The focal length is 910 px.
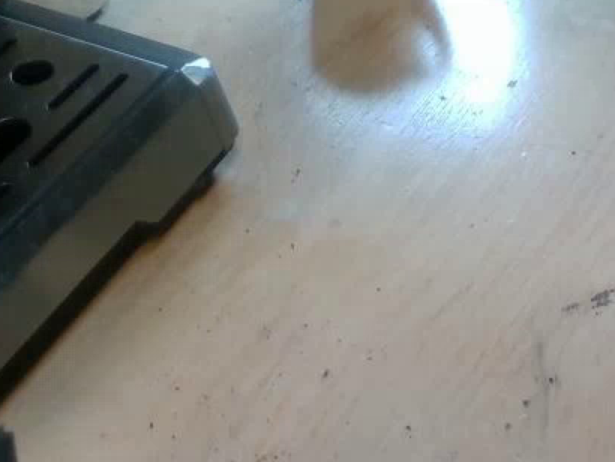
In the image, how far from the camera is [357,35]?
19.96 inches

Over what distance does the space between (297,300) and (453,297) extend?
6.5cm

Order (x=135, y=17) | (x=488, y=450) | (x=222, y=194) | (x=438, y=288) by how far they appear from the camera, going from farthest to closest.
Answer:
1. (x=135, y=17)
2. (x=222, y=194)
3. (x=438, y=288)
4. (x=488, y=450)

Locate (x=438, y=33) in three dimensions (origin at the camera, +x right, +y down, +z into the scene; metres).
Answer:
(0.072, -0.108, 0.504)

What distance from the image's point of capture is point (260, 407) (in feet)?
1.13

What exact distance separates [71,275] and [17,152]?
0.06 metres

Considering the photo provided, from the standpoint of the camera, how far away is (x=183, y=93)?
15.67 inches

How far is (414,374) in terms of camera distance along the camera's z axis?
1.148 ft

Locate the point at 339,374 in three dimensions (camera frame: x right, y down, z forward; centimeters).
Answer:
(1.3, 5.6, 35.2)

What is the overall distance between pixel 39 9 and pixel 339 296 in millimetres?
202

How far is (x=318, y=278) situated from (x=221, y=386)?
66mm

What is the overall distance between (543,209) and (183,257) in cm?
16.2

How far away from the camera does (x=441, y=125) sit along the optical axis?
1.480 ft

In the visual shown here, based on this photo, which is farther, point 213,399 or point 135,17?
point 135,17

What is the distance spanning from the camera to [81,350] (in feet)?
1.20

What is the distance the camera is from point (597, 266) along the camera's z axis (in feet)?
1.26

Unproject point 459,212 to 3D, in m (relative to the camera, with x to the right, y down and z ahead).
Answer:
(0.069, -0.008, 0.409)

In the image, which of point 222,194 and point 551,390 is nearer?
point 551,390

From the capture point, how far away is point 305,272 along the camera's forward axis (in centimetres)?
38.9

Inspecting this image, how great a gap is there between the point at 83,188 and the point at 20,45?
100 mm

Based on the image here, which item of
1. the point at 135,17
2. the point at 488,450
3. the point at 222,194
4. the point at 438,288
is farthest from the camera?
the point at 135,17

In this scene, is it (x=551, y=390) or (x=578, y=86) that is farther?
(x=578, y=86)

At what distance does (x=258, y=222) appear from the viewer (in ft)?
1.35
